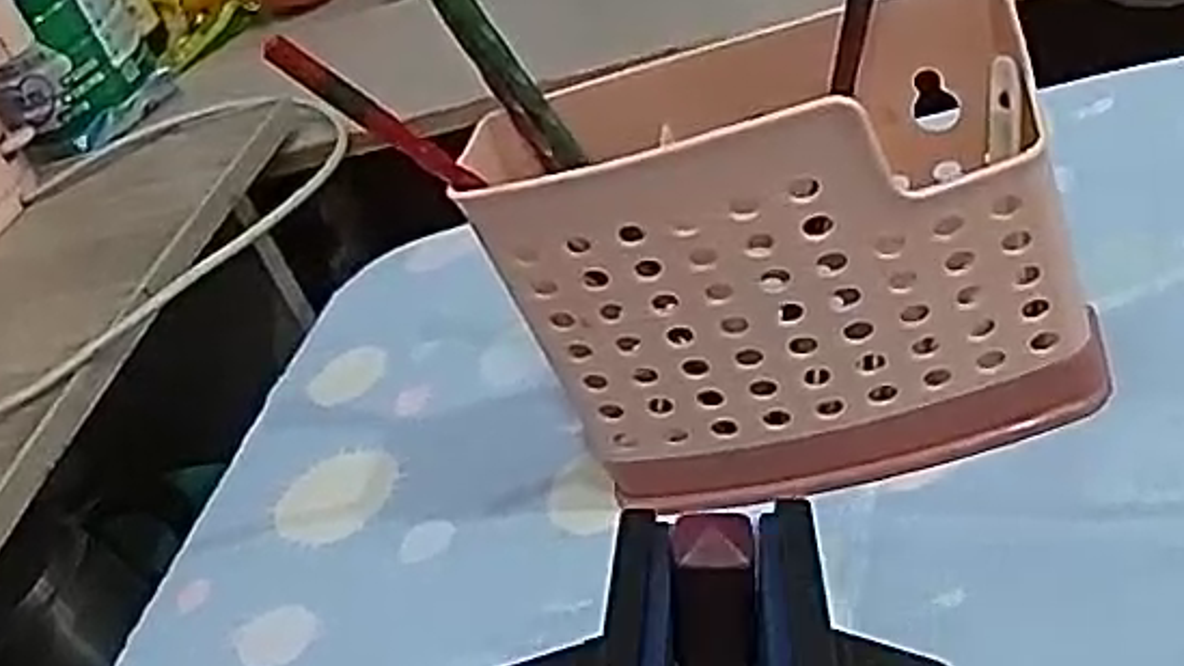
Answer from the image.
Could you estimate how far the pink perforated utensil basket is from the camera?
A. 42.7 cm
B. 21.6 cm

A

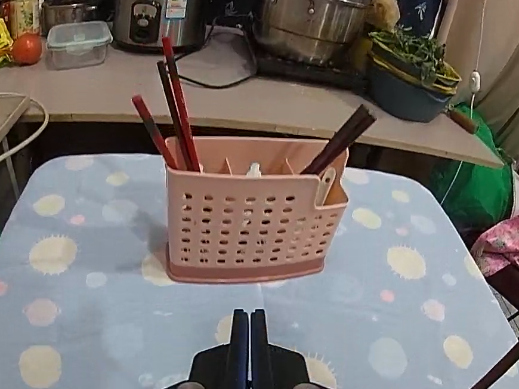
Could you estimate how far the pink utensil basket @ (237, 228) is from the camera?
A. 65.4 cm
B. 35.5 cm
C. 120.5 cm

B

